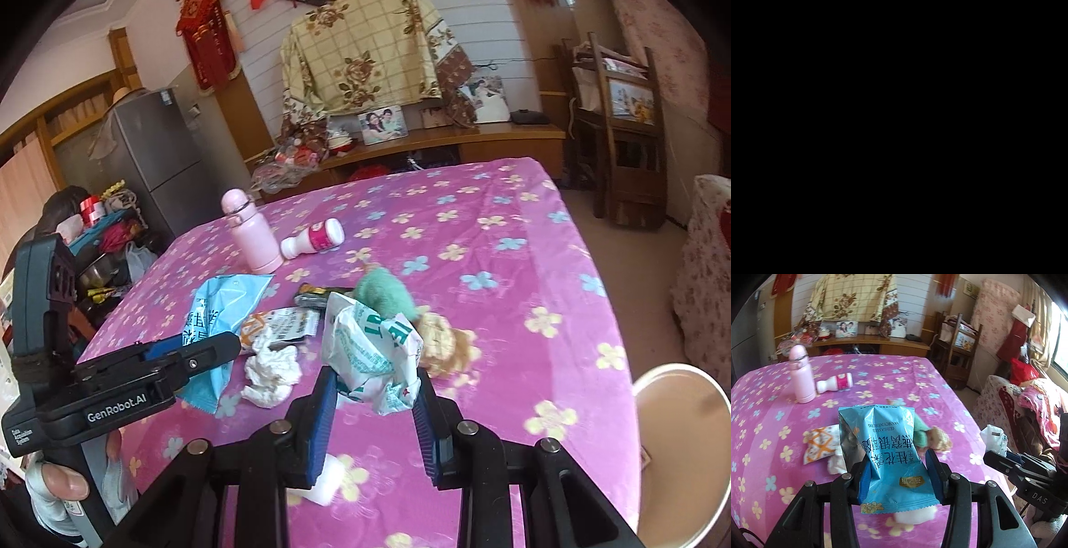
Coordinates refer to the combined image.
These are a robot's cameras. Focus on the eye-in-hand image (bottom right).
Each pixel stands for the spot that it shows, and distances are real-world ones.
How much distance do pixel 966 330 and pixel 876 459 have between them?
1577 millimetres

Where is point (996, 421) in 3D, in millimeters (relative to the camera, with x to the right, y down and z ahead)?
(686, 19, 727)

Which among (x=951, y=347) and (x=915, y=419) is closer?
(x=915, y=419)

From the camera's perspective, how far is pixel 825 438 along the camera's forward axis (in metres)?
0.213

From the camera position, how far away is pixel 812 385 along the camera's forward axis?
0.986 feet

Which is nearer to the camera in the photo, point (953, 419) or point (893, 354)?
point (953, 419)

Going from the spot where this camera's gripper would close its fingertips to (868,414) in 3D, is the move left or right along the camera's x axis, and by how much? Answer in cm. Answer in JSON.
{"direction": "left", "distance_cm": 2.7}

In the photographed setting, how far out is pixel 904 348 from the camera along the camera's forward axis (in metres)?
1.260

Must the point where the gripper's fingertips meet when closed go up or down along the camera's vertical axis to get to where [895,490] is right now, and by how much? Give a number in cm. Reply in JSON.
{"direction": "down", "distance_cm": 2.5}

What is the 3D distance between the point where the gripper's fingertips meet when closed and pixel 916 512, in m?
0.106

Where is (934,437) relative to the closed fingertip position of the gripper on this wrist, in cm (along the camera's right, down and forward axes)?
(6.9, 0.2, 11.5)

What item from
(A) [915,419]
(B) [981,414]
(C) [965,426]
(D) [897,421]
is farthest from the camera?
(B) [981,414]

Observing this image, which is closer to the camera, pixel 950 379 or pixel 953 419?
pixel 953 419

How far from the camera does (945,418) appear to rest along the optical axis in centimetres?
35.6

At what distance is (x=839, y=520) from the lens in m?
0.040

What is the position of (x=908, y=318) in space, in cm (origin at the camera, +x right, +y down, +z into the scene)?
(11.4, -124.3, 124.1)

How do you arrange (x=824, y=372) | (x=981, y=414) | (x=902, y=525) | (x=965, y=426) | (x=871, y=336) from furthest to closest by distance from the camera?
(x=871, y=336) > (x=981, y=414) > (x=824, y=372) > (x=965, y=426) > (x=902, y=525)

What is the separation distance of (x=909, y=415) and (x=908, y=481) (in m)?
0.062

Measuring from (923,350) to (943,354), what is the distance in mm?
229

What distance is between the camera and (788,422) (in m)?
0.248

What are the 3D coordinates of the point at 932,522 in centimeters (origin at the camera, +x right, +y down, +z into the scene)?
(5.6, 17.5, 16.0)

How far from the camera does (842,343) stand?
1078mm

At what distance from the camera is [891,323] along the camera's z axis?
1169 mm

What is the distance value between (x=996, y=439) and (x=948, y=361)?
1339mm

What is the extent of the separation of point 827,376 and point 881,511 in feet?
1.601

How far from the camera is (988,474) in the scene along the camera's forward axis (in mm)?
238

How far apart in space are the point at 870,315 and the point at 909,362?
100.1cm
